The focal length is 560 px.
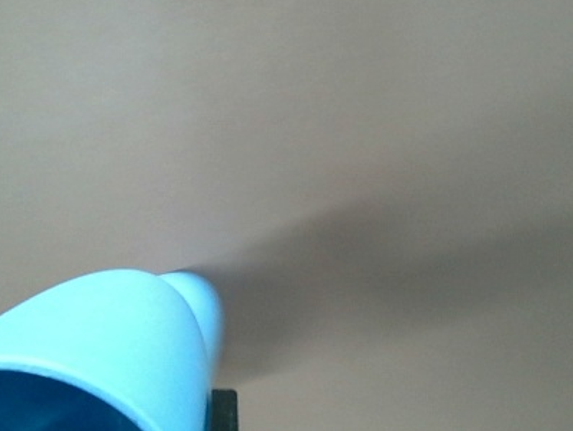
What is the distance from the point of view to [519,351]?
0.367 metres

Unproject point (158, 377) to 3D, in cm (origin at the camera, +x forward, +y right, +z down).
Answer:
(12.7, -3.0, 3.8)

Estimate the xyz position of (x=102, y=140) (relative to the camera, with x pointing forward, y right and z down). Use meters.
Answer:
(0.360, -0.122, -0.050)

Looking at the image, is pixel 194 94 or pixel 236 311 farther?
pixel 236 311

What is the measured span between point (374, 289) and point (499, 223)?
87mm

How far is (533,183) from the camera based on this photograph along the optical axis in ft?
1.132

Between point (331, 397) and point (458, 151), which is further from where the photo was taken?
point (331, 397)

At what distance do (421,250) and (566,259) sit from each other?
0.087m

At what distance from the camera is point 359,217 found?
0.357 m

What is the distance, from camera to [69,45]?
0.349 m

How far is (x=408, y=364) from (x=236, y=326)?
0.386ft

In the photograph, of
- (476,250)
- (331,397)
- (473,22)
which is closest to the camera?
(473,22)

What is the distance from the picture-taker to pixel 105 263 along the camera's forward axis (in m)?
0.377

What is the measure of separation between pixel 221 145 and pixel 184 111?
3.2 cm

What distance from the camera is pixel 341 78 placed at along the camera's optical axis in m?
0.341

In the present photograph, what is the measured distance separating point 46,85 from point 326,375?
0.270 metres

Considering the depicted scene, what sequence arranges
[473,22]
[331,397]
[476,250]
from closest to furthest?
[473,22] → [476,250] → [331,397]

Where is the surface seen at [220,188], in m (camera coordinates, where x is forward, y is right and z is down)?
(0.360, -0.043, -0.017)

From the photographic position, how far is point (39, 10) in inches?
13.60

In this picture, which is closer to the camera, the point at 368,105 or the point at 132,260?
the point at 368,105

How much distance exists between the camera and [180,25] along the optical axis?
341mm

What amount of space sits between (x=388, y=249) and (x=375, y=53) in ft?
0.396

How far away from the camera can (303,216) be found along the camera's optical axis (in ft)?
1.180
